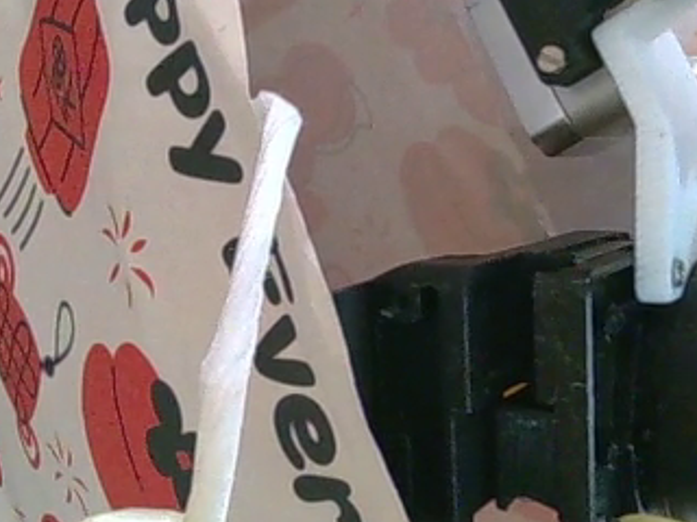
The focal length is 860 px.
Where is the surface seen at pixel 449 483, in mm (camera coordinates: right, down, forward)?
(17, 37, 143)

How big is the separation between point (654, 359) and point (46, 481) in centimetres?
17.4

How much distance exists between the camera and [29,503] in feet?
0.854

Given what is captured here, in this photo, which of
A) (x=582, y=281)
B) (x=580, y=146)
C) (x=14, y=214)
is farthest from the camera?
(x=14, y=214)

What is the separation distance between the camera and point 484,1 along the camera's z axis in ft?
0.555

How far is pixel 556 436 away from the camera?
0.467 ft

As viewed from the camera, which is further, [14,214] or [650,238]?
[14,214]

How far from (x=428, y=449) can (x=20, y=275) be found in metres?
0.135

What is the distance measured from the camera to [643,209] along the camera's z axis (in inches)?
6.11

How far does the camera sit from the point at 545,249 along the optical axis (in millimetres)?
161

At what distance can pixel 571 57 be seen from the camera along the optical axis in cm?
16.2

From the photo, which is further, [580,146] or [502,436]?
[580,146]

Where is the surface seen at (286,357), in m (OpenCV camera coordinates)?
(-0.011, 0.016, 0.147)

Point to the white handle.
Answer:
(242,355)

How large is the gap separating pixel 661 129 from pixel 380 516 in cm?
8.5

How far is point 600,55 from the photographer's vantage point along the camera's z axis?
0.524 ft

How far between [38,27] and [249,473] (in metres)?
0.113

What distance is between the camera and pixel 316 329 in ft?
0.461
